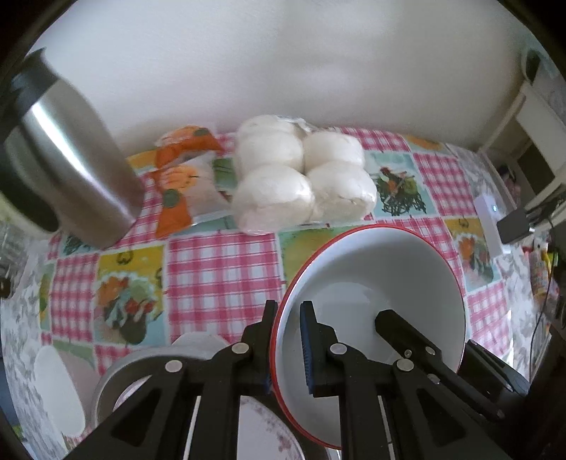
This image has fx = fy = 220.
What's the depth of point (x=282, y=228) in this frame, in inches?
9.0 in

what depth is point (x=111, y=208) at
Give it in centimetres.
19.4 cm

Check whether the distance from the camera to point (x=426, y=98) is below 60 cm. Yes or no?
yes

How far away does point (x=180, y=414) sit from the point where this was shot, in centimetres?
5.0 cm

